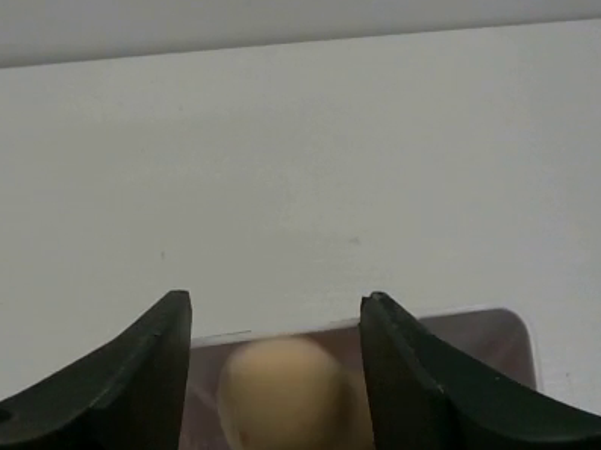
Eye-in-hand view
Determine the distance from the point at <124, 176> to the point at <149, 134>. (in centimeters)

3 centimeters

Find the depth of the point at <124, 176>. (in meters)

0.34 meters

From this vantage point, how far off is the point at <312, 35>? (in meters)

0.37 meters

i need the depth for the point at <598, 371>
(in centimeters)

27 centimeters

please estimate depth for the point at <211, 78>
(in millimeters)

368 millimeters

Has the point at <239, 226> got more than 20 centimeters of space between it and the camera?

yes

